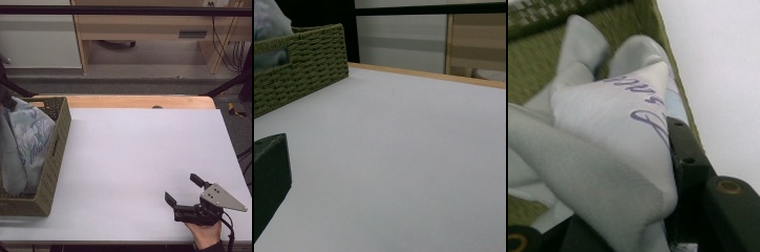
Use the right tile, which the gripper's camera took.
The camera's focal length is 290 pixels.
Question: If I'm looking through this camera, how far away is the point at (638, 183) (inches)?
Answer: Roughly 2.8 in from the viewpoint.

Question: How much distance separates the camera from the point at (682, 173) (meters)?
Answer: Roughly 0.080 m.

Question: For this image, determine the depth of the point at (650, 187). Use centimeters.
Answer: 7.2 cm.

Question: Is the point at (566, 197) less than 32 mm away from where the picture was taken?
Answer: no

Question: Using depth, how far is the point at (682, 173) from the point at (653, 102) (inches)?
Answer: roughly 1.2 in

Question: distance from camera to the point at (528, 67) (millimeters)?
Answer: I'd estimate 385 mm.

